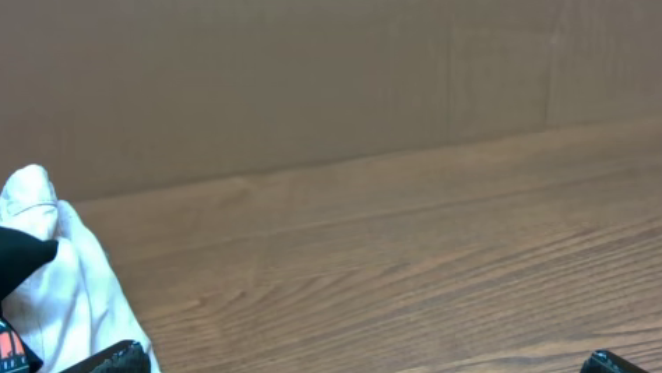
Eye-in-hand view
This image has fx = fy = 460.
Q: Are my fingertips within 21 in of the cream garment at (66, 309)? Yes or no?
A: yes
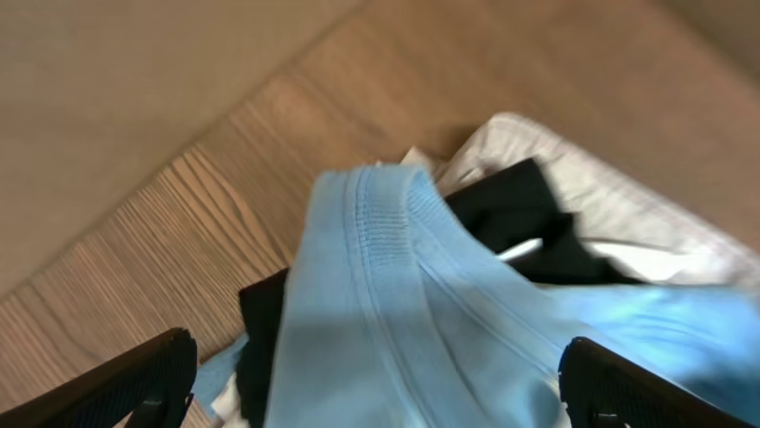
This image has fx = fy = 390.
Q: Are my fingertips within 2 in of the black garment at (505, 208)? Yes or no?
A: no
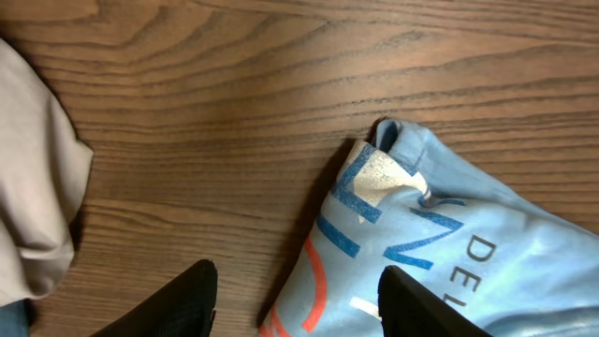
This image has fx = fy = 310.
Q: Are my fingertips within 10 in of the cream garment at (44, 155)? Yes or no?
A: yes
